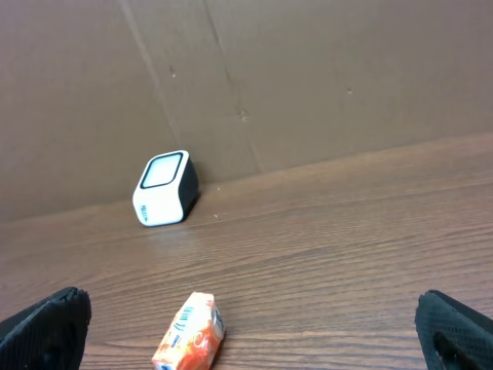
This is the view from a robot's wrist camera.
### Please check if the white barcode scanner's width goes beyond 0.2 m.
no

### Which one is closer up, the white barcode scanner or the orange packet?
the orange packet

